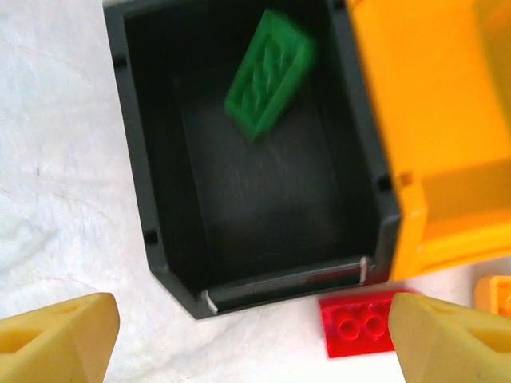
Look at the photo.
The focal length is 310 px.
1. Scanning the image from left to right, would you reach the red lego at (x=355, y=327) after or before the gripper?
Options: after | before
after
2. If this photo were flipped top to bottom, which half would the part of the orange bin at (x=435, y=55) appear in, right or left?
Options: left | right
right
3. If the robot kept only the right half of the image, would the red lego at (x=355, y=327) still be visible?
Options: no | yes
yes
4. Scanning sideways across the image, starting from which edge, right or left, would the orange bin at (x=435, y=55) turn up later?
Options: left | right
left
